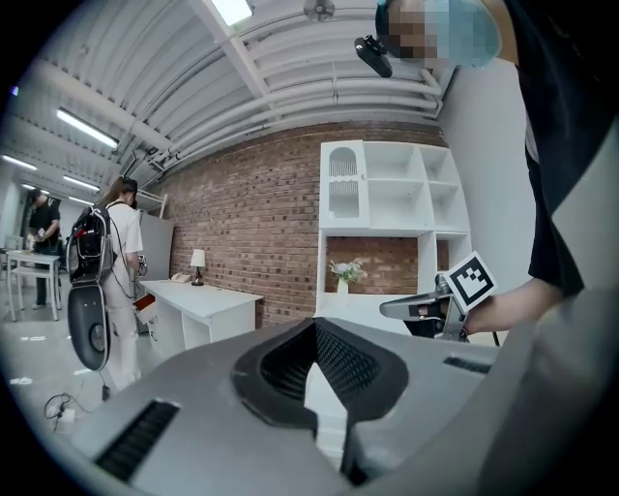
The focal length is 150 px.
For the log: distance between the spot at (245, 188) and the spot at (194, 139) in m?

1.305

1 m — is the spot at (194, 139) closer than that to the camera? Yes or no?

no

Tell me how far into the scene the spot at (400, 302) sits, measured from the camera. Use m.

0.223

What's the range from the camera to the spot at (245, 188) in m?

1.462

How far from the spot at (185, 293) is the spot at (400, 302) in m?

1.476

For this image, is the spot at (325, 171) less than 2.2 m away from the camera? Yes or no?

yes

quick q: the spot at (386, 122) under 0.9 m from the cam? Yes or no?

no

